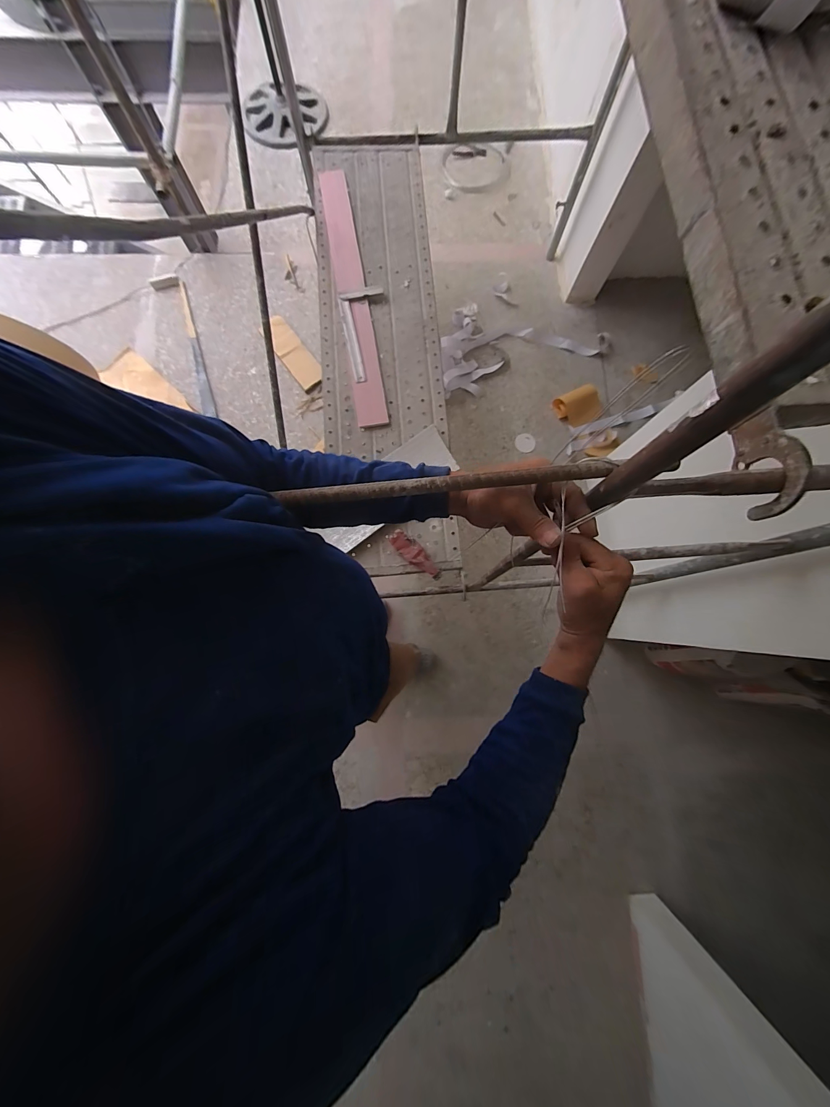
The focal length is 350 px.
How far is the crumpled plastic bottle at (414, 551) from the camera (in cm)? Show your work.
Edges: (392, 532), (437, 579)
True size ≈ 20.6 cm
Apparent size = √((437 − 392)² + (579 − 532)²) = 65 px
Depth = focal length × true size ÷ apparent size = 350 × 20.6 ÷ 65 = 110.9 cm
